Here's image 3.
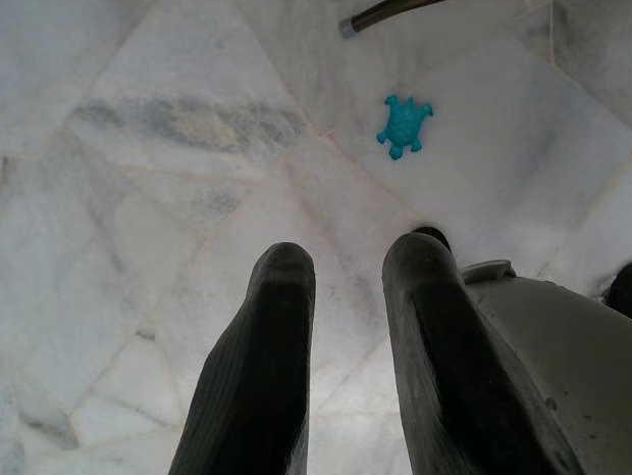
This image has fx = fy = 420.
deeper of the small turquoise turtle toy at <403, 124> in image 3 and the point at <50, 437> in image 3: the point at <50, 437> in image 3
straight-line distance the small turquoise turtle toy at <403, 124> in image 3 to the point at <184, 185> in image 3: 14.1 inches
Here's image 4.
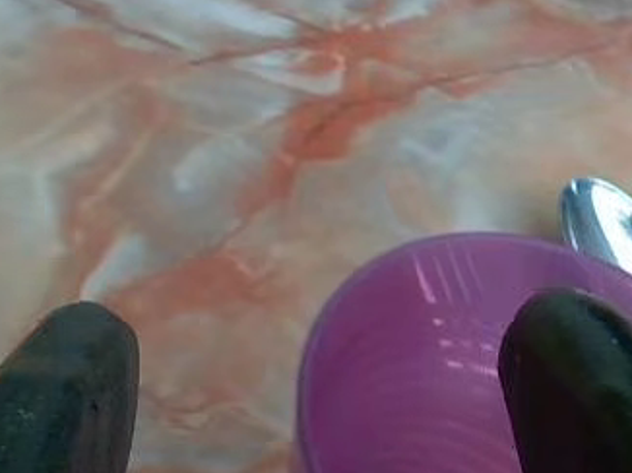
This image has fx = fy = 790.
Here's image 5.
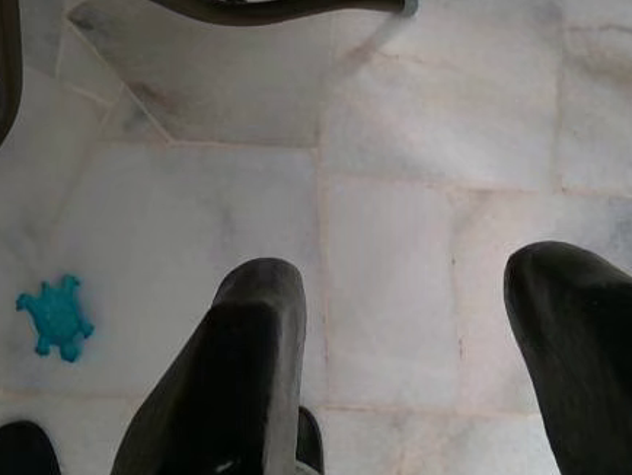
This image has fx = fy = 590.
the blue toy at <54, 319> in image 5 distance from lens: 25.3 inches
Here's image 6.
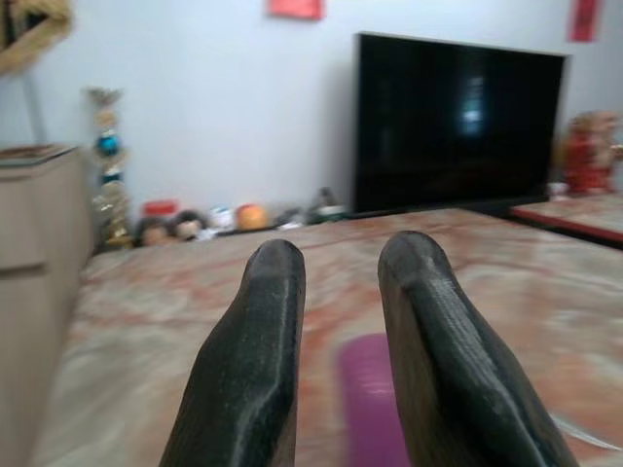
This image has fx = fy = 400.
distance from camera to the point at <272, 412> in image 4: 8.0 inches
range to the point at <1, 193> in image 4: 9.5 inches
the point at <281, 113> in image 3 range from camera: 25.0 inches
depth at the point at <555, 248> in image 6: 30.0 inches
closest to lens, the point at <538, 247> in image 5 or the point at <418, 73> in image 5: the point at <538, 247> in image 5
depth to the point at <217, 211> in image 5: 26.5 inches
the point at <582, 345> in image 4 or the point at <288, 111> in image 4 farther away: the point at <288, 111> in image 4
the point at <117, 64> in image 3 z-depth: 26.5 inches
